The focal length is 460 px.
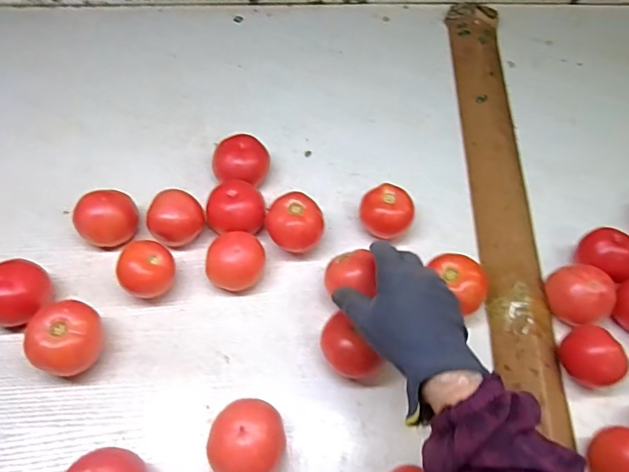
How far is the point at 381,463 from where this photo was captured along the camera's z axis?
43.6 cm

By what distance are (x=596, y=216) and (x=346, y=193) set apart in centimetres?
33.2

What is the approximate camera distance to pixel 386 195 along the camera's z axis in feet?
1.817

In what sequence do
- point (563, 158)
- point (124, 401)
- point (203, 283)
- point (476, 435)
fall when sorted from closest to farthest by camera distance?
1. point (476, 435)
2. point (124, 401)
3. point (203, 283)
4. point (563, 158)

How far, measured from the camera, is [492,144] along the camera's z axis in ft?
2.159

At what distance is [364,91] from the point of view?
743mm

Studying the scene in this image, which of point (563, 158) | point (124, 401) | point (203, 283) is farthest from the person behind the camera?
point (563, 158)

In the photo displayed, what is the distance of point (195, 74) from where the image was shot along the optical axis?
0.733m

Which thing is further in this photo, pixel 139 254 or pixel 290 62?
pixel 290 62

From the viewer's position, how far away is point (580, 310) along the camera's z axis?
20.01 inches

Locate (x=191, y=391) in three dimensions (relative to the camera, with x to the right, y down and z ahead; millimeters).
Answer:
(-124, 157, 467)

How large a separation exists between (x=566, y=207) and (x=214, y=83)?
54.9 cm

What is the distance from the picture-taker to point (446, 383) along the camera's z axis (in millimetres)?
311

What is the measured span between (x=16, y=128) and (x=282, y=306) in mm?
463

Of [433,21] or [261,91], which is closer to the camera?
[261,91]

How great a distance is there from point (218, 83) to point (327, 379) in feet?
1.606

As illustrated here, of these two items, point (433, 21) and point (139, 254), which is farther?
point (433, 21)

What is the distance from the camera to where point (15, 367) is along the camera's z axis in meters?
0.473

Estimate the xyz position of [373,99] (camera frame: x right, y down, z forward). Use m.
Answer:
(0.093, -0.216, 0.732)

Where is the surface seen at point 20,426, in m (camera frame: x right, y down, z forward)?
(-0.281, 0.182, 0.443)

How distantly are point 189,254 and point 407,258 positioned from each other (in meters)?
0.269

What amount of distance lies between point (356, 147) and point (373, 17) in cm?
33.5

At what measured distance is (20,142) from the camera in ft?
2.082
